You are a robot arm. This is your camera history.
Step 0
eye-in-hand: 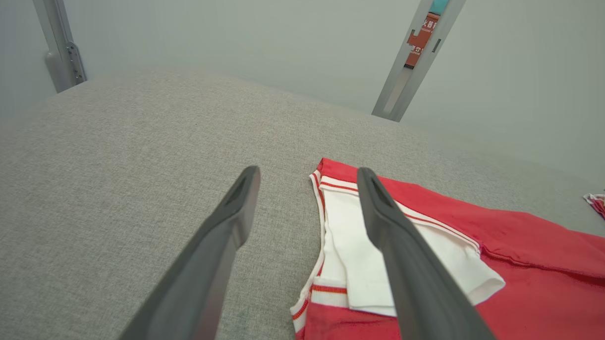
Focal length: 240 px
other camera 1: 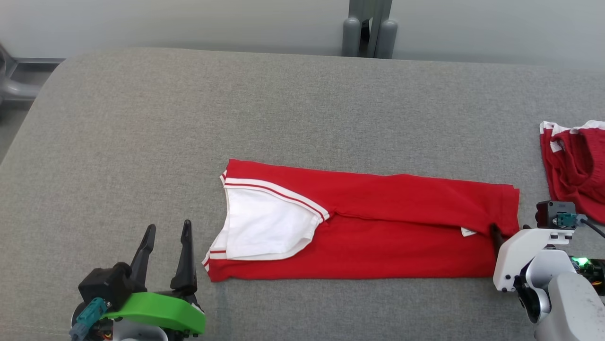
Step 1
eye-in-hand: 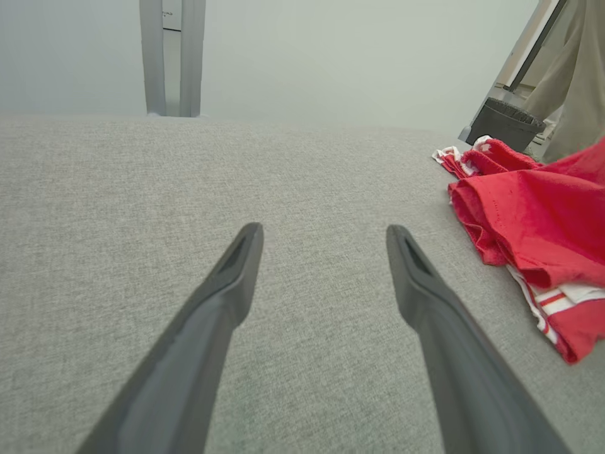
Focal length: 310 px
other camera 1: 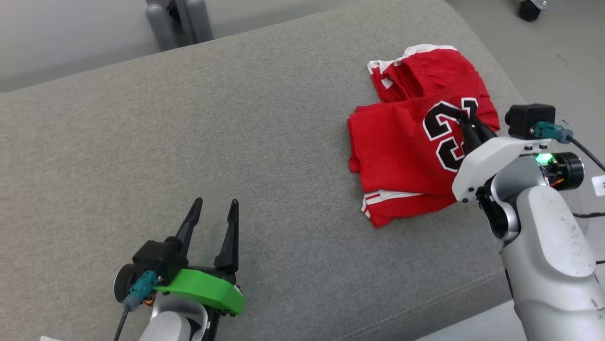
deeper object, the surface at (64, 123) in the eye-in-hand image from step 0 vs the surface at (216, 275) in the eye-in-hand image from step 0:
The surface at (64, 123) in the eye-in-hand image from step 0
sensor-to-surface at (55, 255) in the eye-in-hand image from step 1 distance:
16 centimeters
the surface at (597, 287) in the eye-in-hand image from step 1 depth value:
21 centimeters
